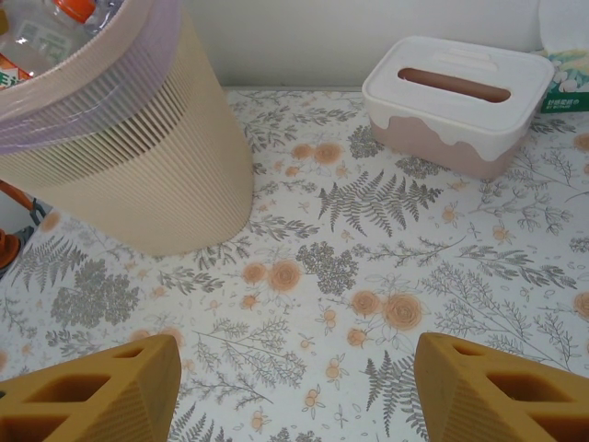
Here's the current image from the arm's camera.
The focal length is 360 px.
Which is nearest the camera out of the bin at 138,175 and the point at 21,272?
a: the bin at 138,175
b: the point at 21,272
a
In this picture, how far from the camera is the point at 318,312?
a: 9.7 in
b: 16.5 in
b
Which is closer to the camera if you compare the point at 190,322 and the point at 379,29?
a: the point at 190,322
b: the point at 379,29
a
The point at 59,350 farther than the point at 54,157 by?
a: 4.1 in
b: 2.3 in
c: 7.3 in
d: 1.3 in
c
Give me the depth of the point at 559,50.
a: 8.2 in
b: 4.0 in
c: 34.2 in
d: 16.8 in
d
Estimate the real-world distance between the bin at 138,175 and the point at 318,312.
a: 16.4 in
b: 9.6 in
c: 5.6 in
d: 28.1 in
b
